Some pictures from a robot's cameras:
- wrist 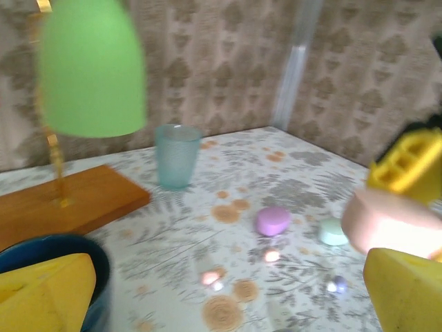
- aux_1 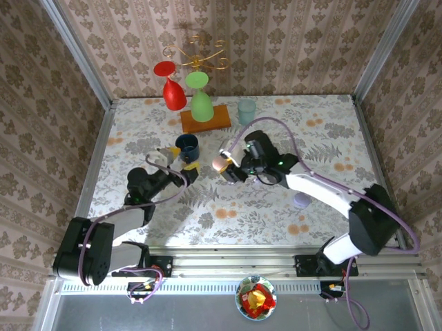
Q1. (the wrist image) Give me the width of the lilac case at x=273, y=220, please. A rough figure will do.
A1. 54 millimetres

